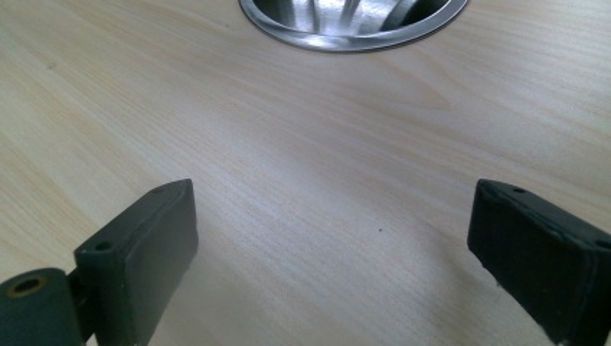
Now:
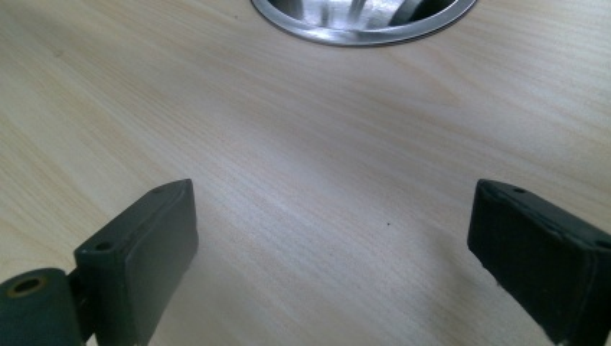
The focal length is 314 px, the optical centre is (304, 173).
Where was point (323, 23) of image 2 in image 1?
[314, 30]
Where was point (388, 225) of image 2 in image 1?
[380, 231]
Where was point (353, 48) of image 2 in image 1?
[344, 54]
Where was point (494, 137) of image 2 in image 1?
[486, 140]
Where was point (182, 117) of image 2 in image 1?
[174, 127]
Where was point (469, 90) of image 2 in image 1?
[459, 93]
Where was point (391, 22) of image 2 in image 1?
[381, 27]
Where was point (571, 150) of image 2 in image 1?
[562, 152]
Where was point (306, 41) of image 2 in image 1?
[297, 48]
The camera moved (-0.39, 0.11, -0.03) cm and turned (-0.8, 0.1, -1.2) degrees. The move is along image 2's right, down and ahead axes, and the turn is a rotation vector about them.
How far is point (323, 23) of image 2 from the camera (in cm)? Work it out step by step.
Match in image 1: (314, 30)
Lens distortion: small
With the camera's turn undone = (314, 30) rotated by (0.8, -0.1, 1.2) degrees = (317, 25)
Disparity in x = 317 - 323 = -6 px, too small to triangulate
Estimated depth: about 17.1 cm
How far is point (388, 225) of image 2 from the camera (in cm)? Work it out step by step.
Match in image 1: (380, 231)
Lens distortion: small
With the camera's turn undone = (380, 231) rotated by (0.8, -0.1, 1.2) degrees = (378, 228)
Disparity in x = 378 - 388 = -10 px
Pixels from centre = 378 - 304 = 74 px
Depth = (focal length * move right - pixels from centre * move ahead) / disparity = (314 * (-0.39) - 74 * (-0.03)) / (-10) = (-122.46 - (-2.22)) / (-10) = -120.24 / (-10) = 12.0 cm
